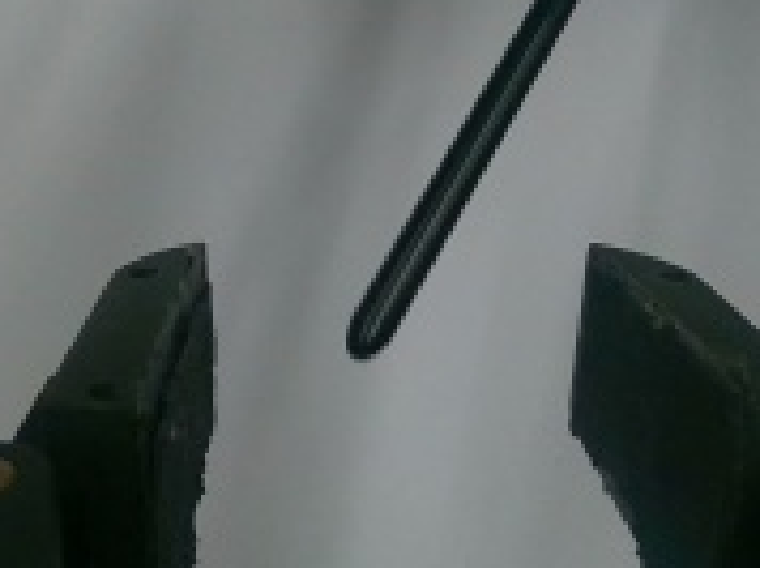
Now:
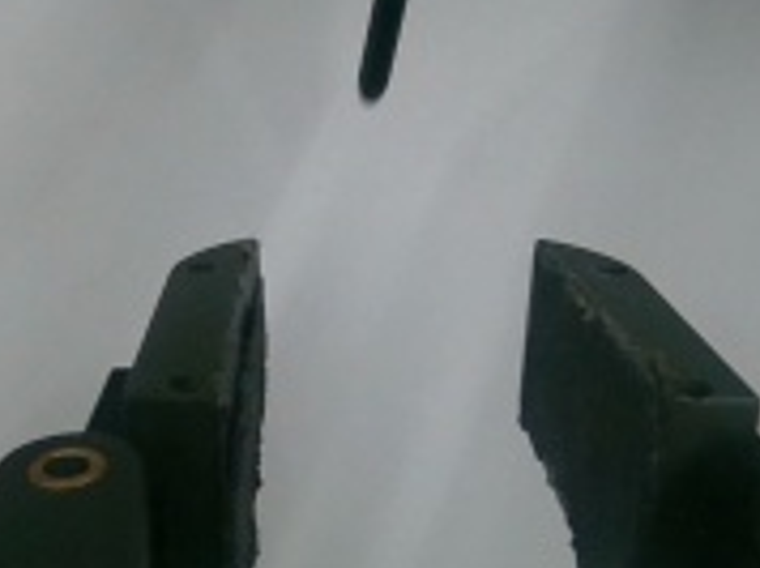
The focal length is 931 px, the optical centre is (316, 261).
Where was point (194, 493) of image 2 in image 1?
on the gripper
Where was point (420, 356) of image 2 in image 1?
[372, 430]
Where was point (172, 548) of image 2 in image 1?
on the gripper
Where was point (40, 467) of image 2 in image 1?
on the gripper
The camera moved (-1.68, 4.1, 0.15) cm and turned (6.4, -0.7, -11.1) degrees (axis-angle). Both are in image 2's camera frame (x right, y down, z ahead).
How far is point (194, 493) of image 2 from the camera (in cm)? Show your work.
Match in image 1: it moves with the camera, so can't triangulate
Depth ~ 7.6 cm
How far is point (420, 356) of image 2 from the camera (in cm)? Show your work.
Match in image 1: (372, 430)
Lens distortion: small
With the camera's turn undone = (372, 430) rotated by (-6.4, 0.7, 11.1) degrees = (340, 549)
Parallax in y = 549 - 356 = 193 px
Pixels from centre = 549 - 261 = 288 px
Depth = (focal length * move down - pixels from centre * move ahead) / parallax = (931 * 4.1 - 288 * 0.15) / 193 = (3817.1 - 43.2) / 193 = 3773.9 / 193 = 19.6 cm
